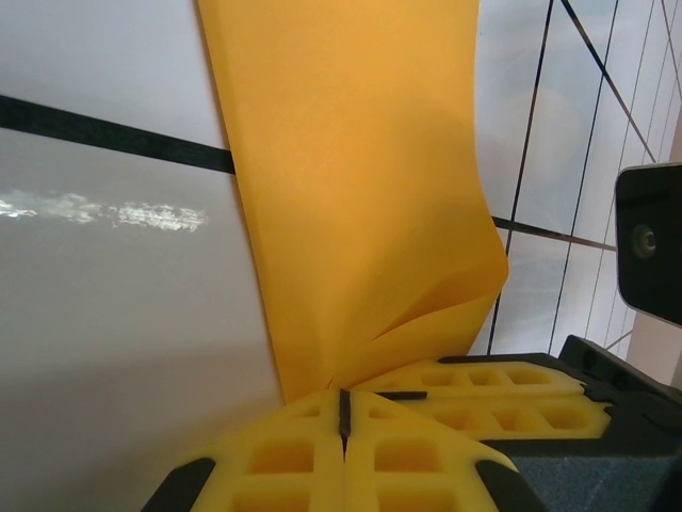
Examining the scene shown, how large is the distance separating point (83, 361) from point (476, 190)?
4.97 inches

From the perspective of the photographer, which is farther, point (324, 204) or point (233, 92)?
point (324, 204)

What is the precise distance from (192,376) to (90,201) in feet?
0.118

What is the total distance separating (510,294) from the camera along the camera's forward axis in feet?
0.637

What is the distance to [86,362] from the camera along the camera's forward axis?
64 millimetres

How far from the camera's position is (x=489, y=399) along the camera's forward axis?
0.338ft

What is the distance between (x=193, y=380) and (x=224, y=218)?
0.031m

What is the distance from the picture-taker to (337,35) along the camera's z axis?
9.0 cm

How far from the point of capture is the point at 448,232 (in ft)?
0.448

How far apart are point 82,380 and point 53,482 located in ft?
0.052

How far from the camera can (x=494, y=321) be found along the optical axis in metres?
0.186

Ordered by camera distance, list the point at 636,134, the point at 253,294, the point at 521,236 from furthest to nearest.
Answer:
the point at 636,134 → the point at 521,236 → the point at 253,294

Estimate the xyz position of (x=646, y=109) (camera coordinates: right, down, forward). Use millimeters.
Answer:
(269, -130, 365)

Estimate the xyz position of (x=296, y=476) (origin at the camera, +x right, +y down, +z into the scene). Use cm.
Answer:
(-0.6, 3.1, 5.9)

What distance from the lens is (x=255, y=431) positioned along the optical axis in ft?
0.237

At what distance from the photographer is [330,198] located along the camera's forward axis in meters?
0.097

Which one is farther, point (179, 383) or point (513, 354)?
point (513, 354)
